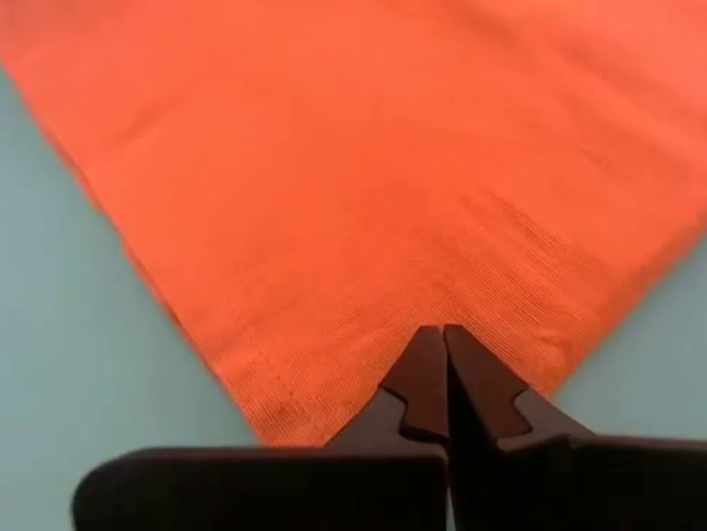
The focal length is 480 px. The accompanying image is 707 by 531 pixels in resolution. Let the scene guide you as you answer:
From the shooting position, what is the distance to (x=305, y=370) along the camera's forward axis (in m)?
0.142

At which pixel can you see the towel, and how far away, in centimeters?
[399,162], 16.1 centimeters

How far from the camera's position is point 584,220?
14.4 centimetres

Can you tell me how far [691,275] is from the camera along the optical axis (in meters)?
0.136

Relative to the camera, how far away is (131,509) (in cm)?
3.6

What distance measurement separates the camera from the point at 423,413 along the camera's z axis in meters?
0.065

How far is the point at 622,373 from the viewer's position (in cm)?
12.7

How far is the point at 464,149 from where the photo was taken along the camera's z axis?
159 mm

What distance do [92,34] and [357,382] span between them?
0.580 ft

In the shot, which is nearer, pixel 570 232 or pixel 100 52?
pixel 570 232

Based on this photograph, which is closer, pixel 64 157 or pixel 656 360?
pixel 656 360

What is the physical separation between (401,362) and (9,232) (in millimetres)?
159

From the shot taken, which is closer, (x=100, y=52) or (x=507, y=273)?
(x=507, y=273)

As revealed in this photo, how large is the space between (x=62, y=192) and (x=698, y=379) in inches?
8.44

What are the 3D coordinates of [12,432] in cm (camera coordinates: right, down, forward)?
(-10.4, 5.1, 15.2)

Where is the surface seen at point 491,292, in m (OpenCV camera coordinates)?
(0.042, 0.008, 0.141)

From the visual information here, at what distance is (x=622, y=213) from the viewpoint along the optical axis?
0.143 meters

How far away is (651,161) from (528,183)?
1.60 inches
